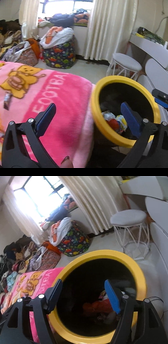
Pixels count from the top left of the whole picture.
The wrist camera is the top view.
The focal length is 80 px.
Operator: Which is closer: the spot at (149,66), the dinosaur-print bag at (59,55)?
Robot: Looks like the spot at (149,66).
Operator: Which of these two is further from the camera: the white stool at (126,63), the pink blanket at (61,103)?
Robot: The white stool, it's more distant.
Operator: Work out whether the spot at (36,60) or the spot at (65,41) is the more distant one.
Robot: The spot at (36,60).
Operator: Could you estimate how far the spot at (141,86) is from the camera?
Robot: 28.1 centimetres.
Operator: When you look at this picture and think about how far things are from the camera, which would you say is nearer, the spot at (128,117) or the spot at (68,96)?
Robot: Should be the spot at (128,117).
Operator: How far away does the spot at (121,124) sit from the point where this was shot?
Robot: About 33.7 centimetres.
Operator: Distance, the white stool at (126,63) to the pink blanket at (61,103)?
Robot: The distance is about 69.1 centimetres.
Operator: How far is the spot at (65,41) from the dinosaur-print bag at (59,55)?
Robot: It's about 21.8 centimetres.
